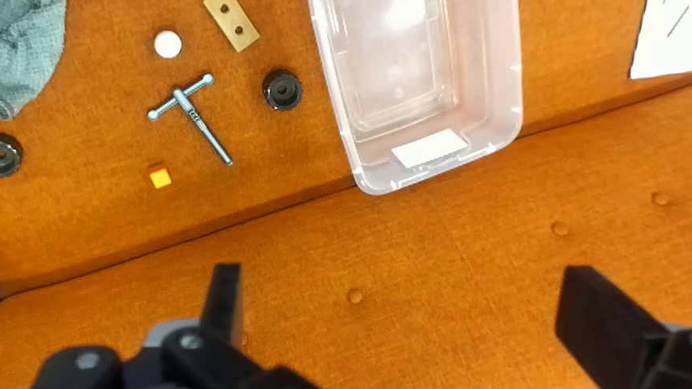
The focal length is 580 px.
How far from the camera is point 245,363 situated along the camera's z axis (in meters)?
0.10

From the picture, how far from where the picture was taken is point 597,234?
2.533 ft

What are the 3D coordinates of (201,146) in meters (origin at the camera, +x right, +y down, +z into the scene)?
(-0.226, -0.075, 0.895)

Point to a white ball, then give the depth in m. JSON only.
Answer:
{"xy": [168, 44], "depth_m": 0.792}

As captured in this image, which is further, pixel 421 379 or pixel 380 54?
pixel 380 54

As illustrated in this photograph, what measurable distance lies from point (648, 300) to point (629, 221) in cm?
12.9

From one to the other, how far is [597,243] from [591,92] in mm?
313

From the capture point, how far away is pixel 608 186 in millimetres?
840

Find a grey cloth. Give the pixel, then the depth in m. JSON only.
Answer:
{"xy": [13, 38], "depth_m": 0.725}

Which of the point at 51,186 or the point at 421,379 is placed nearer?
the point at 421,379

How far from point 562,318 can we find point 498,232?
0.65m

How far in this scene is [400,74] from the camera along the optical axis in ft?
3.03

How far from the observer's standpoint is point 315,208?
0.93 m

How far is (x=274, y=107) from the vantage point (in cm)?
86.4

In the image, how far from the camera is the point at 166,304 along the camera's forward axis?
2.656 feet

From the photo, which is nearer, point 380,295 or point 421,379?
point 421,379

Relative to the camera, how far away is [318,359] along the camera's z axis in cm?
67.5

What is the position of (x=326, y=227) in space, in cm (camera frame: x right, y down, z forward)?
(-3.1, 5.0, 88.5)

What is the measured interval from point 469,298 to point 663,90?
1.795 ft

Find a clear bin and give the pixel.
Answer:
(344, 86)
